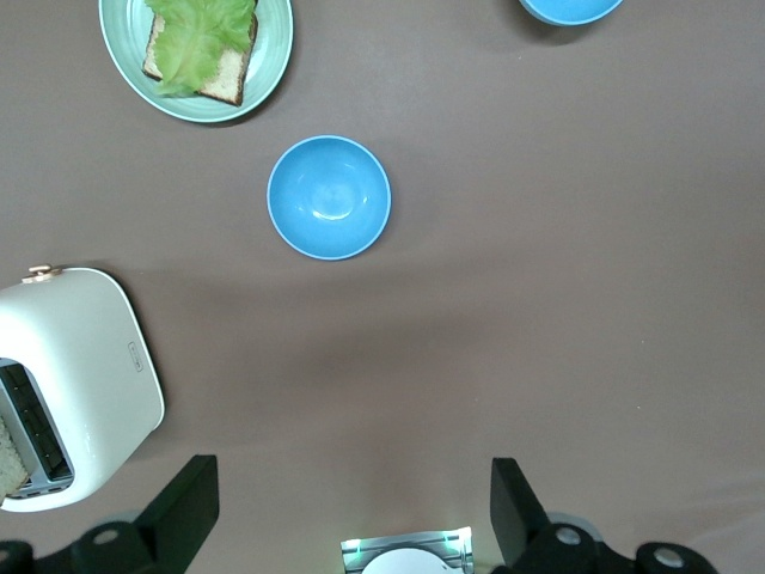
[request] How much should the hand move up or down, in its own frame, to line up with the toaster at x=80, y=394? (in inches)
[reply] Down 2.6 in.
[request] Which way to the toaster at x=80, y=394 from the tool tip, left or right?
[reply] Left.
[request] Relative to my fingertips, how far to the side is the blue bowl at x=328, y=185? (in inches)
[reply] Left 2.3 in.
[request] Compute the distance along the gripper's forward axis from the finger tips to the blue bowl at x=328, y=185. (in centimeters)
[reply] 39.5 cm.
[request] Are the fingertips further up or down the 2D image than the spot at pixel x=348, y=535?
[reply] Up.
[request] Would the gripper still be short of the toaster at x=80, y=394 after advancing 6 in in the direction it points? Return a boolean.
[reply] True
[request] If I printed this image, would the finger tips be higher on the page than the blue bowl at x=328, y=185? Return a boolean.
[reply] False.
